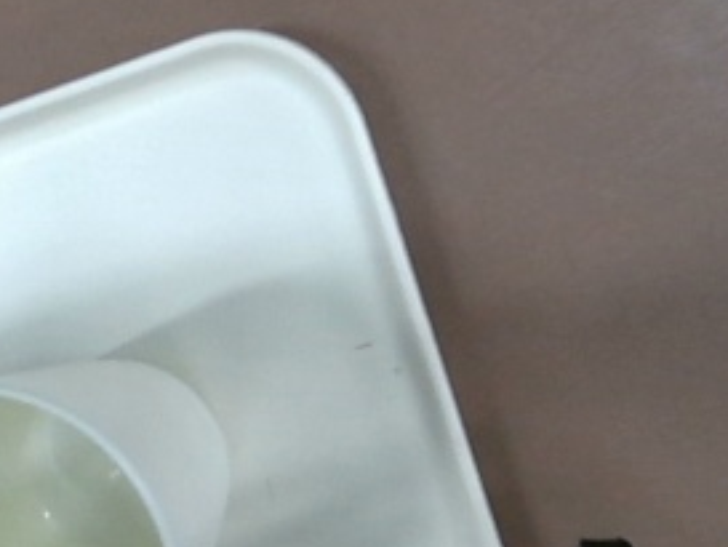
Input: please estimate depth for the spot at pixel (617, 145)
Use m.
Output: approximately 0.254 m
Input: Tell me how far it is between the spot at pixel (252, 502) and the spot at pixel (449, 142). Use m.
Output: approximately 0.105 m
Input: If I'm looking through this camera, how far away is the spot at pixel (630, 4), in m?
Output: approximately 0.250 m
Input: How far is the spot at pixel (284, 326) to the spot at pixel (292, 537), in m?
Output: approximately 0.054 m
